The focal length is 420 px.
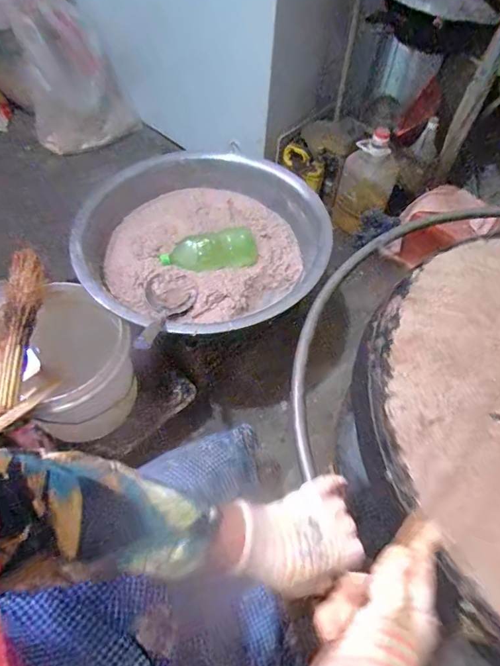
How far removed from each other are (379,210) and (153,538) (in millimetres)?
1272

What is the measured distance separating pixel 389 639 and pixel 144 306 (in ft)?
2.392

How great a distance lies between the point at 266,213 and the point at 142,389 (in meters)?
0.516

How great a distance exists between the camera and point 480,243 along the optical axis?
67.1cm

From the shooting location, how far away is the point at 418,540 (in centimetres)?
38.1

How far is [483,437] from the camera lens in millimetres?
503

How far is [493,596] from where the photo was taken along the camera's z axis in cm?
42.0

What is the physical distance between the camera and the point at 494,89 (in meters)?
1.097

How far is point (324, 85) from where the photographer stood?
1297mm

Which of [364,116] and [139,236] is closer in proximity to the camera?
[139,236]

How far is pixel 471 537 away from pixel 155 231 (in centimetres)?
86.3

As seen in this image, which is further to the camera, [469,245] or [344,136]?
[344,136]

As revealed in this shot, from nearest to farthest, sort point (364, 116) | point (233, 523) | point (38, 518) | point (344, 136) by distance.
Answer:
point (38, 518) → point (233, 523) → point (344, 136) → point (364, 116)

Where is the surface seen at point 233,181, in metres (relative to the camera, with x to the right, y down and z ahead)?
(-0.044, -0.396, 1.078)

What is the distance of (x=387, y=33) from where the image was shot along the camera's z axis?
1.210 meters

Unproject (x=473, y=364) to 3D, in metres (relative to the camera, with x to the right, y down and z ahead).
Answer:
(0.294, 0.041, 0.552)

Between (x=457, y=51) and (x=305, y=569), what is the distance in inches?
50.48

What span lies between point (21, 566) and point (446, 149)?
1.388 metres

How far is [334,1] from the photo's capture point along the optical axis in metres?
1.078

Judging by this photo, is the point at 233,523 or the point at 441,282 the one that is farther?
the point at 441,282

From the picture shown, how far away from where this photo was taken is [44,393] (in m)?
0.704

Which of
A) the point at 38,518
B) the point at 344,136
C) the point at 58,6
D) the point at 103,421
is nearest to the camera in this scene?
the point at 38,518

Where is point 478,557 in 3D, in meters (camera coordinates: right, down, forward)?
(0.237, 0.232, 0.439)
